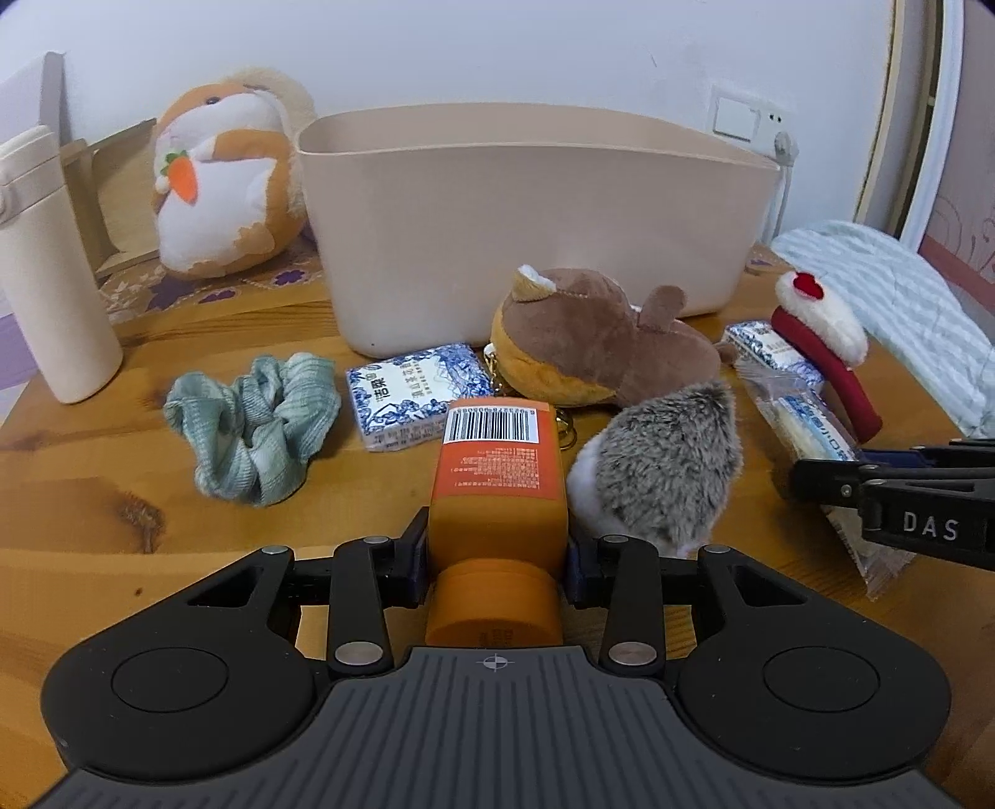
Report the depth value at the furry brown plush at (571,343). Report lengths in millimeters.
179 millimeters.

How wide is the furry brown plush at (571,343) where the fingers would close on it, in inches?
2.1 inches.

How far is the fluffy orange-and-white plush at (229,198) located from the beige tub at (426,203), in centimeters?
19.8 centimeters.

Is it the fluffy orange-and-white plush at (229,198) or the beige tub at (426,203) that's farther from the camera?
The fluffy orange-and-white plush.

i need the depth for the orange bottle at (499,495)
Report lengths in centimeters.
11.6 centimeters.

